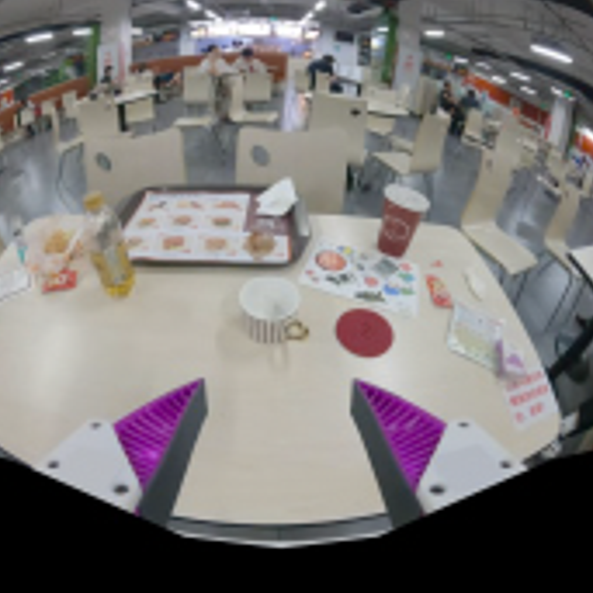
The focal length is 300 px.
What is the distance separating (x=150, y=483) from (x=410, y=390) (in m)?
0.383

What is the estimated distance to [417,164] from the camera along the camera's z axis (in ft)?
5.749

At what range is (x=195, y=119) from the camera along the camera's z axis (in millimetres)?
2408

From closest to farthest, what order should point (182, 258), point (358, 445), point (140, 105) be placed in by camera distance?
point (358, 445), point (182, 258), point (140, 105)

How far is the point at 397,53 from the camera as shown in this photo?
4681 millimetres

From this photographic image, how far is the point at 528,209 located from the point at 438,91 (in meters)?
3.976

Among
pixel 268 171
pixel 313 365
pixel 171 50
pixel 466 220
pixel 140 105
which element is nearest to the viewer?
pixel 313 365

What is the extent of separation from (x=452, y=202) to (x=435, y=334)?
281.8 centimetres

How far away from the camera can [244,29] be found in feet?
15.213

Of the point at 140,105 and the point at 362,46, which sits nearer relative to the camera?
the point at 140,105

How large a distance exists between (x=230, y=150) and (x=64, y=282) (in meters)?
3.046

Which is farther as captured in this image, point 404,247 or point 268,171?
point 268,171

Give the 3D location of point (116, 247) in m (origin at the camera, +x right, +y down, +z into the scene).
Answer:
(-0.267, -0.068, 0.388)

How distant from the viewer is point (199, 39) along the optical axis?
4637 mm

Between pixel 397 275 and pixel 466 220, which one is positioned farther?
pixel 466 220

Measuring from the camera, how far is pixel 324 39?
499.4cm

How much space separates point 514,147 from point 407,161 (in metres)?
1.926

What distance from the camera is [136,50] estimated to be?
443.6 cm

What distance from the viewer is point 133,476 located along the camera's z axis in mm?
64

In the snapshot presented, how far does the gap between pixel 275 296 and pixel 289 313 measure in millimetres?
41

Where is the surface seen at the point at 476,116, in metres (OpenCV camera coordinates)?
(2.934, -2.770, 3.505)

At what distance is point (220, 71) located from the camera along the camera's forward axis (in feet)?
10.655

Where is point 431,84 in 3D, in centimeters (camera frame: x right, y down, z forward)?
(311.4, -461.0, 499.0)
